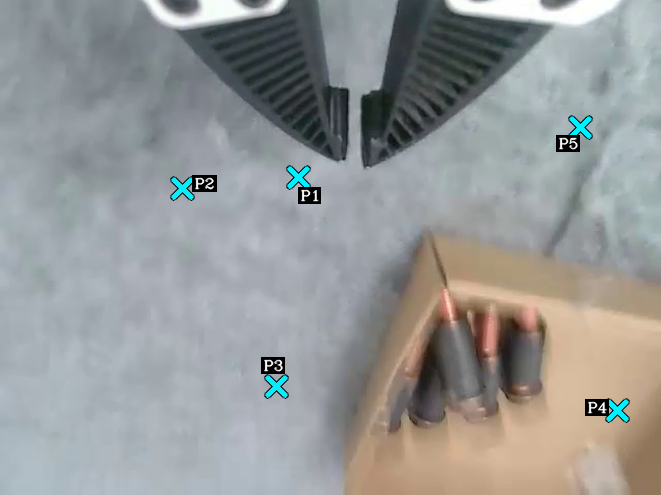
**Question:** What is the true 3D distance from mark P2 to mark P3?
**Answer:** ~0.128 m.

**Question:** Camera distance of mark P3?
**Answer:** ~0.273 m.

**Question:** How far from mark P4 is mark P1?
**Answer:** ~0.238 m.

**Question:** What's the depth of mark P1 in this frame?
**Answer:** ~0.212 m.

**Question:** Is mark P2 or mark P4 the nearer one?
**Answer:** Mark P2.

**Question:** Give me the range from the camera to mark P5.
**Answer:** ~0.202 m.

